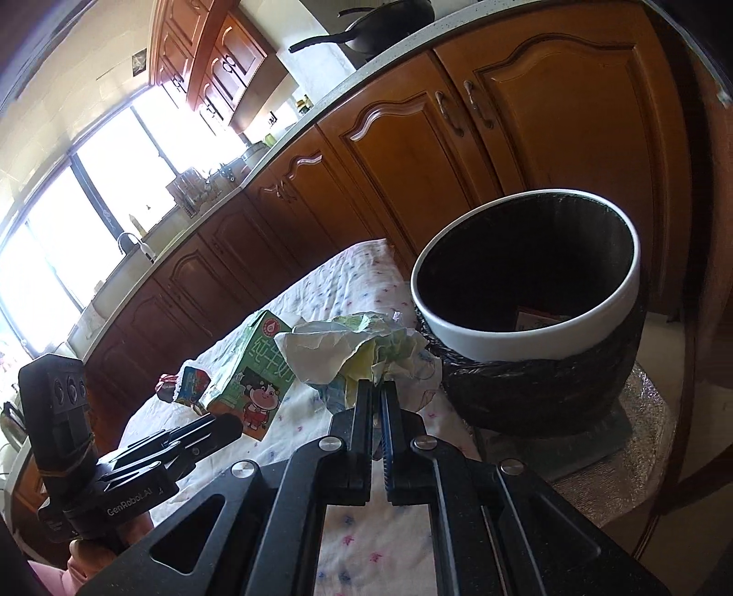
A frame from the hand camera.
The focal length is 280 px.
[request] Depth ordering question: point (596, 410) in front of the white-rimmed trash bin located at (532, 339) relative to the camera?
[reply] No.
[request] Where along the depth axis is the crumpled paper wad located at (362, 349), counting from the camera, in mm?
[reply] Roughly 132 millimeters.
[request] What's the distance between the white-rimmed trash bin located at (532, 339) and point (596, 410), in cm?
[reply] Roughly 13.7 centimeters.
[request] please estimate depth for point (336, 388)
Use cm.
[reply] Roughly 13.6 centimeters.
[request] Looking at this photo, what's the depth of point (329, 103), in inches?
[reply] Roughly 25.7 inches.
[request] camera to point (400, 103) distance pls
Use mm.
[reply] Roughly 546 millimeters.
